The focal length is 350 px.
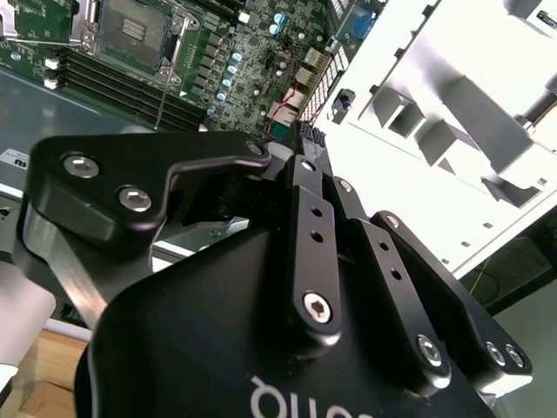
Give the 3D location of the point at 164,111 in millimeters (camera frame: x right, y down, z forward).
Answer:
(-114, -98, 350)

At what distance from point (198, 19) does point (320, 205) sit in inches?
10.34

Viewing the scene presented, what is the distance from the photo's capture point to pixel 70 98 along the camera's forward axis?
343mm

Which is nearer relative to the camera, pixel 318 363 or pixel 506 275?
pixel 318 363

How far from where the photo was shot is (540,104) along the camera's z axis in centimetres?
34.0

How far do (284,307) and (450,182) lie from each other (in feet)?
1.326

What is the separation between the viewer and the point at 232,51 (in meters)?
0.311

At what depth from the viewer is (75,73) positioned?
0.330m

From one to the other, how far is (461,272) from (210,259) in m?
0.528

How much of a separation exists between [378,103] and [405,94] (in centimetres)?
2.7

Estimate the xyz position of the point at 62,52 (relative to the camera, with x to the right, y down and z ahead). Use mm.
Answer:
(-196, -142, 312)

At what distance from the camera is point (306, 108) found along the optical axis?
0.954 ft

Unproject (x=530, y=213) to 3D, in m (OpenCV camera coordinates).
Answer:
(0.324, 0.008, 0.435)

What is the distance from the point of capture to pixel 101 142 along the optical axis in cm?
8.3

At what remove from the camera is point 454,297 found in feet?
0.342

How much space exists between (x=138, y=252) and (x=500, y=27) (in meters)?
0.361

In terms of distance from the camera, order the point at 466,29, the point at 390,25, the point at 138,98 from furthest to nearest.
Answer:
the point at 138,98, the point at 466,29, the point at 390,25

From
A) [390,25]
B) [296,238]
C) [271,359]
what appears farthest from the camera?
[390,25]

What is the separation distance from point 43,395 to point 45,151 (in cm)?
133.7

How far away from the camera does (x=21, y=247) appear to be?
8.3 centimetres

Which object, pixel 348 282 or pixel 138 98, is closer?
pixel 348 282

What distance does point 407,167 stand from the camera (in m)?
0.401

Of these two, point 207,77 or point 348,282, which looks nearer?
point 348,282
